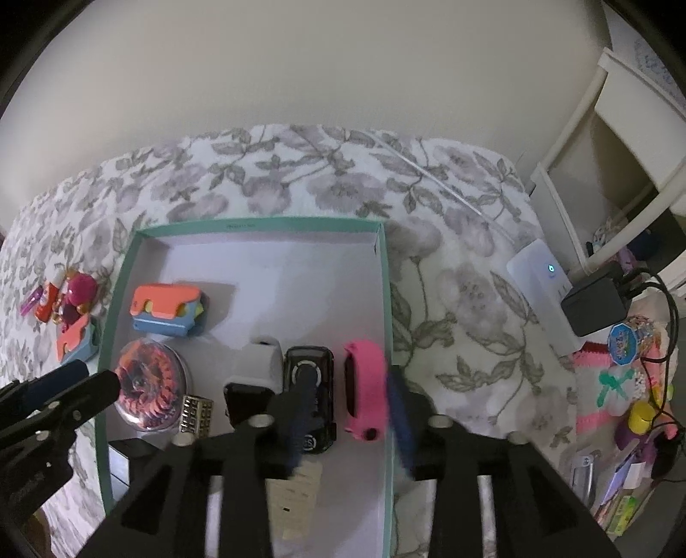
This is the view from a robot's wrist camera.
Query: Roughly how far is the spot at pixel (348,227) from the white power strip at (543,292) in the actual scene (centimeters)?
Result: 19.2 centimetres
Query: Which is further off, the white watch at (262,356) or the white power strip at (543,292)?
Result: the white power strip
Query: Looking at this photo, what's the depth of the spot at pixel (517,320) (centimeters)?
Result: 21.2 centimetres
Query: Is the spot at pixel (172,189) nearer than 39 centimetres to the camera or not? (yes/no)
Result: yes
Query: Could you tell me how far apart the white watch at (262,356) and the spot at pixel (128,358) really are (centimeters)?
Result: 11.7 centimetres
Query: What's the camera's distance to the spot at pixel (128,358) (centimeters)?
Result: 14.4 centimetres
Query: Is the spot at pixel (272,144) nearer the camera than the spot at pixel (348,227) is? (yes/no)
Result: no
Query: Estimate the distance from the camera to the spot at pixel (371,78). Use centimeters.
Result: 24.6 centimetres
